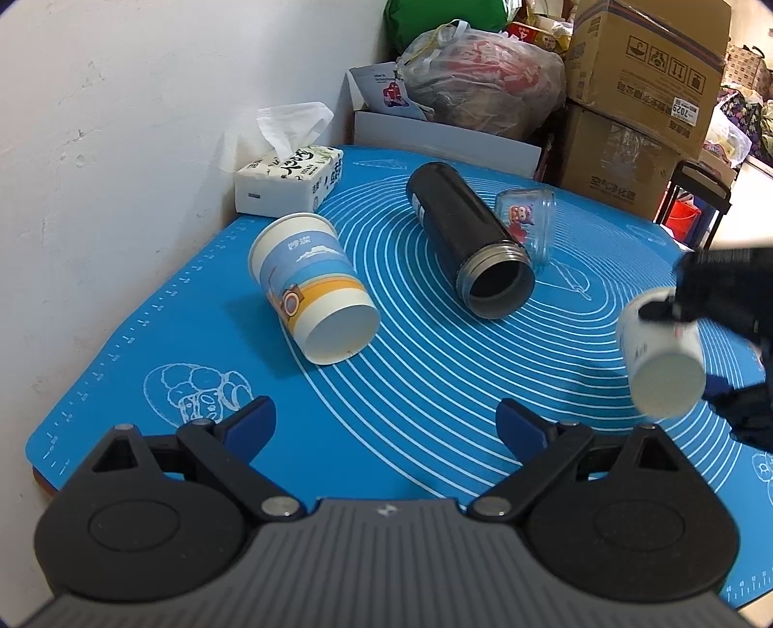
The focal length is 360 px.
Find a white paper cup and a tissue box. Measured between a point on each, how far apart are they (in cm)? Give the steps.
White paper cup: pixel (299, 262), depth ≈ 20.9 cm
Tissue box: pixel (272, 188), depth ≈ 34.2 cm
Difference in the image plane ≈ 11.9 cm
Depth difference = 34.2 - 20.9 = 13.3 cm
Distance = sqrt(difference in the image plane^2 + depth difference^2) = sqrt(11.9^2 + 13.3^2) = 17.8 cm
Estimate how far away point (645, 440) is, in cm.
7.6
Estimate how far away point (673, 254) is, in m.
0.463
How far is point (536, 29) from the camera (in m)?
0.732
